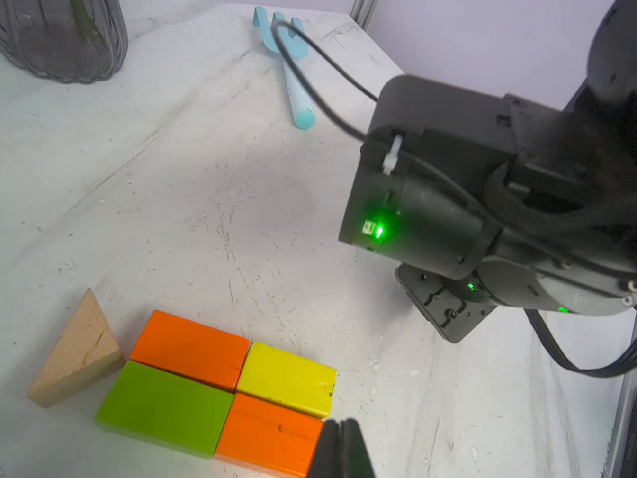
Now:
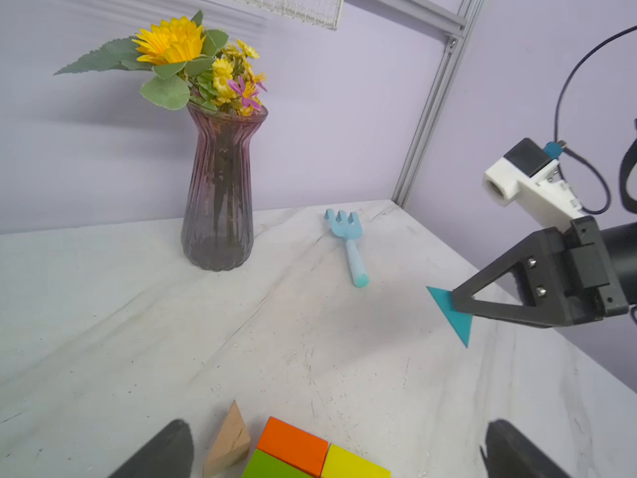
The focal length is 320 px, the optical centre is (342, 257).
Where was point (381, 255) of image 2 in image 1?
[334, 88]
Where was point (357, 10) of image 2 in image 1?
out of view
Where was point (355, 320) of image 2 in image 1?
[295, 172]
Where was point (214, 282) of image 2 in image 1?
[61, 100]
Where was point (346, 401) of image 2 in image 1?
[280, 279]
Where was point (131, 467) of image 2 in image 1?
on the gripper
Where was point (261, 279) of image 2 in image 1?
[147, 103]
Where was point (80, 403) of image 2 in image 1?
out of view
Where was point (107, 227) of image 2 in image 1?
out of view
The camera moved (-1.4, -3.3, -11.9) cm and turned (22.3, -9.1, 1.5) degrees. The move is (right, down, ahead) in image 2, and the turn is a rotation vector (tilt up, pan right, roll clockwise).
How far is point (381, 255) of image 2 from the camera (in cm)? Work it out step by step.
In image 1: (334, 88)
Lens distortion: small, but non-square pixels can throw off triangulation
Depth by eye ≈ 63.6 cm
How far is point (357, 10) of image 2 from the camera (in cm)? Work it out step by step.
In image 1: out of view, so can't triangulate
Depth by eye ≈ 56.5 cm
